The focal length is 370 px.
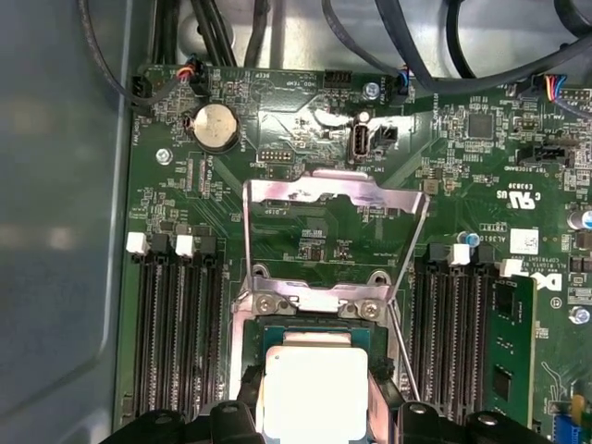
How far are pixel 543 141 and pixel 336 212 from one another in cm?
10.3

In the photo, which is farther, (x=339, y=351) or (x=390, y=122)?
(x=390, y=122)

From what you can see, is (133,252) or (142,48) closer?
(133,252)

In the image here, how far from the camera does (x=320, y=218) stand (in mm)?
170

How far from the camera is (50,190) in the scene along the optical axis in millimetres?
120

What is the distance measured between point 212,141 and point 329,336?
0.329 ft

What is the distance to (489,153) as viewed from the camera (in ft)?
0.559

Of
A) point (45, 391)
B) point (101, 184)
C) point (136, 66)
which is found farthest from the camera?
point (136, 66)

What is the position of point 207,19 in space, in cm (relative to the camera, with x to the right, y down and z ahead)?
(-4.4, -10.4, 18.3)

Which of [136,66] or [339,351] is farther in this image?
[136,66]

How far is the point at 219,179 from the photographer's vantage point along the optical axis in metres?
0.170

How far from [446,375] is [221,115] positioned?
0.155 m

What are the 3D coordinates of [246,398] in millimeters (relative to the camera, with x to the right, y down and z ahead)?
(-16, 57, 122)

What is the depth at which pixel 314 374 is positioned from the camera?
0.488 ft

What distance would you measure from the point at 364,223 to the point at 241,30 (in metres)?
0.119

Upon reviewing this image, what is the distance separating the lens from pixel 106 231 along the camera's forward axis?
6.25 inches

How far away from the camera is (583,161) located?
17.0cm

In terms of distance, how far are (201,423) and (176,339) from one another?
0.071 meters

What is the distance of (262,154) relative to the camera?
170 millimetres

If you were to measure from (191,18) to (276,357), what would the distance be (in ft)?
0.565

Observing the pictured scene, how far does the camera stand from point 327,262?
16.9 cm

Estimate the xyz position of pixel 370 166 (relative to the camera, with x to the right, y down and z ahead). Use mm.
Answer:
(35, -28, 170)

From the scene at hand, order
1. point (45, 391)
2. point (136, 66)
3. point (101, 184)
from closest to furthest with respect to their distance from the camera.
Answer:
point (45, 391)
point (101, 184)
point (136, 66)
